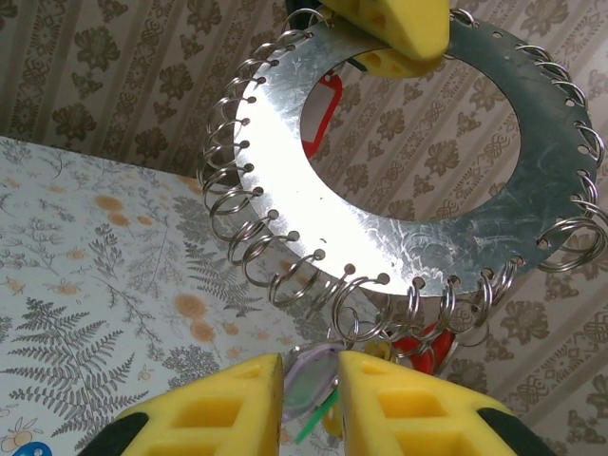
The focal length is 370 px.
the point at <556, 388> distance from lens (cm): 53.8
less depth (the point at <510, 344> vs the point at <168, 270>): point at <168, 270>
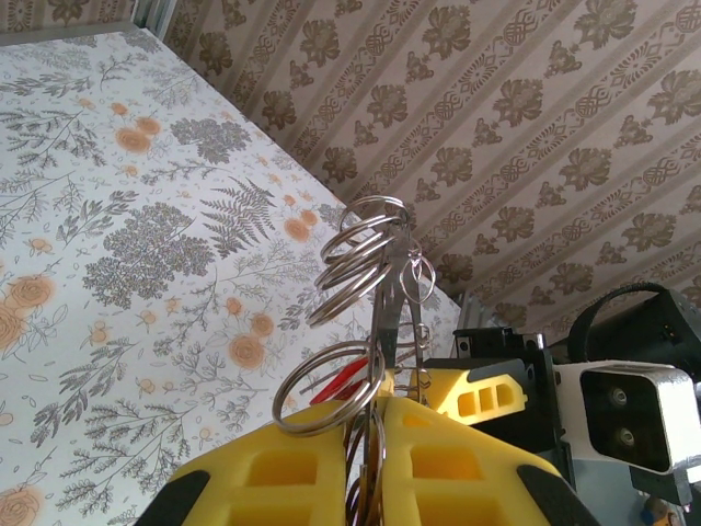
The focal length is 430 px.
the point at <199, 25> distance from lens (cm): 70.9
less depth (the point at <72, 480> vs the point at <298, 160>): point at <72, 480>
